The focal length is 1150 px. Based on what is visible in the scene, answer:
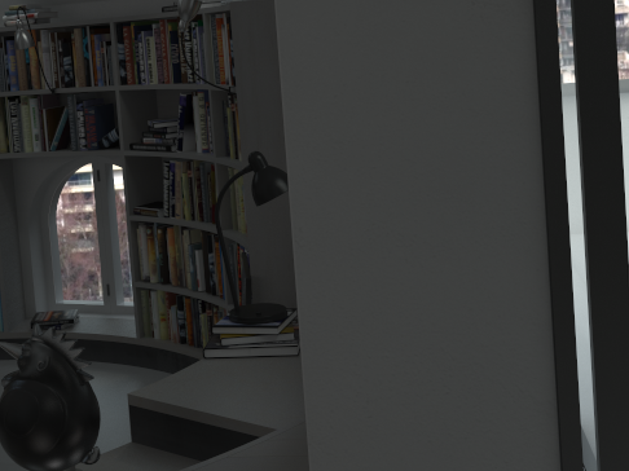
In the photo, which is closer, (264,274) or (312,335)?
(312,335)

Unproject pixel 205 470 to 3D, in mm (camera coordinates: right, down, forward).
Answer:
(-315, 666, 3356)

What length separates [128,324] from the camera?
7.11 meters

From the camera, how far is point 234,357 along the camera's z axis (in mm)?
4427

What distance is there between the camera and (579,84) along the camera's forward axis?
93.2 inches

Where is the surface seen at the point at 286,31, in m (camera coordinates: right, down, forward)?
(-0.06, -0.42, 2.37)

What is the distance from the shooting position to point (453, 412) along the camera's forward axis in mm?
2492

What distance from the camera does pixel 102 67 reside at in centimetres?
654

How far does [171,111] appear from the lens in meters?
6.70

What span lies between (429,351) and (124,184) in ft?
14.4

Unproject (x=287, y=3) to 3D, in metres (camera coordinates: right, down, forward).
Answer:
(-0.05, -0.48, 2.35)

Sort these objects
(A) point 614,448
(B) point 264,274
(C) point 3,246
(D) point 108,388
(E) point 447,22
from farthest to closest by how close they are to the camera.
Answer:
(C) point 3,246
(D) point 108,388
(B) point 264,274
(A) point 614,448
(E) point 447,22

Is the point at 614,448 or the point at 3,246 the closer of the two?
the point at 614,448

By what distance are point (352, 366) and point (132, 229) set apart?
14.2 feet

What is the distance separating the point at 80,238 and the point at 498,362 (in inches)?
1021

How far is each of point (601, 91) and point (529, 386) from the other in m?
0.63

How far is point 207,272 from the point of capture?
6.26 m

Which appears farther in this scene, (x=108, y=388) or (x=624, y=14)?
(x=624, y=14)

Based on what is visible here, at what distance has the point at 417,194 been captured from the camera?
2.41 m

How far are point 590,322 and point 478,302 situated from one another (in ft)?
0.79

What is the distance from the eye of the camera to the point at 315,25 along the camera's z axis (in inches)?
92.9

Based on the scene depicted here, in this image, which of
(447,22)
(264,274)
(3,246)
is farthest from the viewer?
(3,246)

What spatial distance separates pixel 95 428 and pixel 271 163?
69.2 inches
